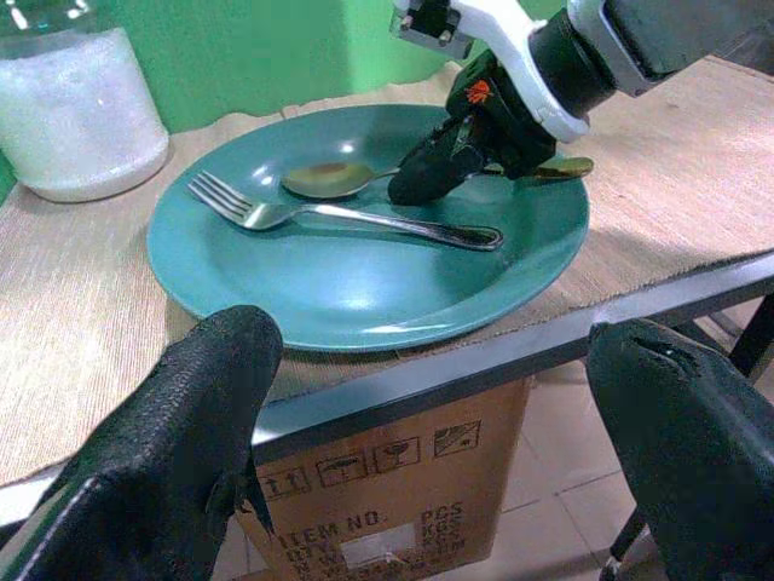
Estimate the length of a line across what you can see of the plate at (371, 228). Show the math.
Physical size ≈ 21.7 cm
Endpoints: (147, 247), (588, 210)
Apparent size = sqrt((588 - 147)^2 + (247 - 210)^2) = 443 px
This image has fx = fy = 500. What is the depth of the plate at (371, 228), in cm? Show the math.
Distance = focal length * physical size / apparent size = 500 * 21.7 / 443 = 24.5 cm
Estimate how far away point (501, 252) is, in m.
0.263
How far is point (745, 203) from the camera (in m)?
0.284
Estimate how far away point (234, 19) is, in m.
0.395
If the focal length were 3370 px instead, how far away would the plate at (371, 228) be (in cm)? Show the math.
Distance = focal length * physical size / apparent size = 3370 * 21.7 / 443 = 165.1 cm
